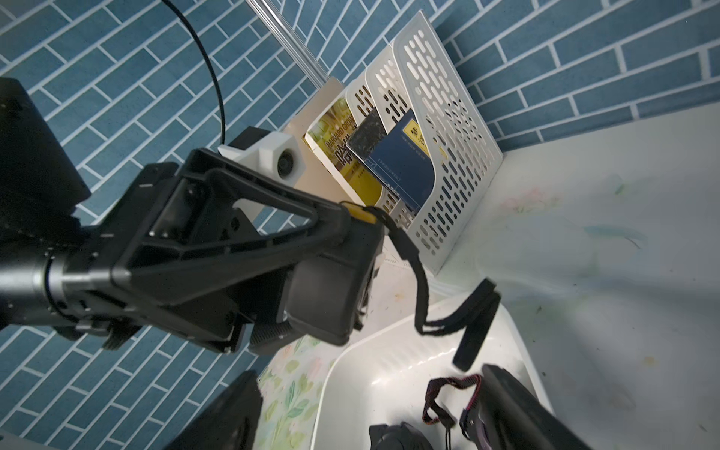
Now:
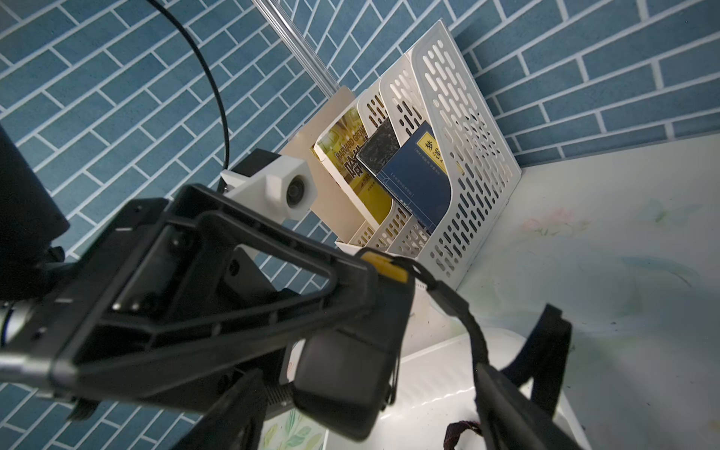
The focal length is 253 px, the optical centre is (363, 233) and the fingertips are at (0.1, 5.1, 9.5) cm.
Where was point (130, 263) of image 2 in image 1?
[158, 204]
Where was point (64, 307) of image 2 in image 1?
[108, 240]
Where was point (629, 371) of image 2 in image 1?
[583, 323]
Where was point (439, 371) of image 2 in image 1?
[421, 337]
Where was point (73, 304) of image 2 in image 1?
[115, 237]
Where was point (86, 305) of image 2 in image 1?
[127, 234]
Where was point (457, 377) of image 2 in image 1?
[439, 341]
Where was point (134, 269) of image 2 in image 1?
[162, 208]
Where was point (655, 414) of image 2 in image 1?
[601, 356]
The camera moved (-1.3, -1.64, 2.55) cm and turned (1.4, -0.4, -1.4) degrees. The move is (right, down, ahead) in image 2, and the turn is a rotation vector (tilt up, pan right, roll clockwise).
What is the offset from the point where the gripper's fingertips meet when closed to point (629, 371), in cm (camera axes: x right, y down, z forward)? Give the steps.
In image 1: (583, 323)
Lens distortion: small
Corrected for the turn = (583, 323) rotated by (-1.4, 0.4, 1.4) degrees = (586, 336)
Parallax in x = 586 - 629 = -43 px
Pixels from centre = 586 - 363 = 223 px
Depth = (focal length · move right - pixels from centre · move ahead) / parallax = (253 · (-1.3) - 223 · 2.55) / (-43) = (-328.9 - 568.65) / (-43) = -897.55 / (-43) = 20.9 cm
Right of the camera ≈ 22.0 cm
Down from the camera ≈ 10.7 cm
From the fingertips = (right, down, depth) - fingertips = (22.0, 10.7, 20.9) - (0.1, 5.1, 9.5) = (21.9, 5.6, 11.4) cm
If I closed now, would that point be between the fingertips? no
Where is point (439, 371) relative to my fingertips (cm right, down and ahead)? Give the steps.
In image 1: (421, 337)
Lens distortion: small
Corrected for the turn = (421, 337) rotated by (-1.4, 0.4, 1.4) degrees = (421, 346)
Parallax in y = 346 - 371 = -25 px
Pixels from centre = 346 - 233 = 113 px
Depth = (focal length · move down - pixels from centre · move ahead) / parallax = (253 · (-1.64) - 113 · 2.55) / (-25) = (-414.92 - 288.15) / (-25) = -703.07 / (-25) = 28.1 cm
Right of the camera ≈ 8.4 cm
Down from the camera ≈ 14.3 cm
From the fingertips = (right, down, depth) - fingertips = (8.4, 14.3, 28.1) - (0.1, 5.1, 9.5) = (8.3, 9.2, 18.6) cm
If I closed now, would that point be between the fingertips? no
